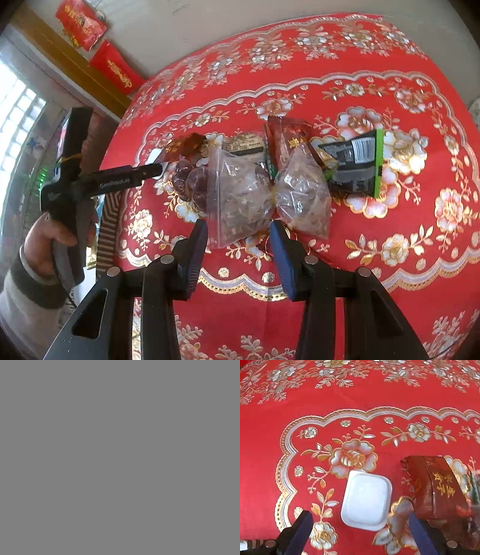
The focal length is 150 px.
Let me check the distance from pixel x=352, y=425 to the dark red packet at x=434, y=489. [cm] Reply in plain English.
Pixel x=352, y=425 and the dark red packet at x=434, y=489 sit about 11.3 cm from each other.
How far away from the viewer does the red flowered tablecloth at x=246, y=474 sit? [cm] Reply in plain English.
The range from the camera to the red flowered tablecloth at x=246, y=474 is 15.2 cm.
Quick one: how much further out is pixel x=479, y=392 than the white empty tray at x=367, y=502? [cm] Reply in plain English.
The extra depth of pixel x=479, y=392 over the white empty tray at x=367, y=502 is 9.6 cm.
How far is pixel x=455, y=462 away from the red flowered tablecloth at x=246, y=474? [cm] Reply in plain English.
distance from pixel x=455, y=462 to the red flowered tablecloth at x=246, y=474 is roughly 25.7 cm
